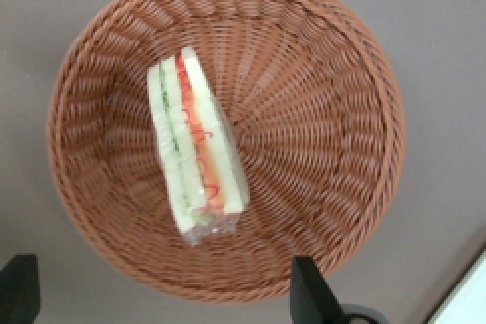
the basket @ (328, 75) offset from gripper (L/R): 12.7 centimetres right.
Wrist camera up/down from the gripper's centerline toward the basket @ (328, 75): Up.
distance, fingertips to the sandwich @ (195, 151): 14.8 centimetres.
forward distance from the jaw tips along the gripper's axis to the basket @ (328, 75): 22.2 centimetres.
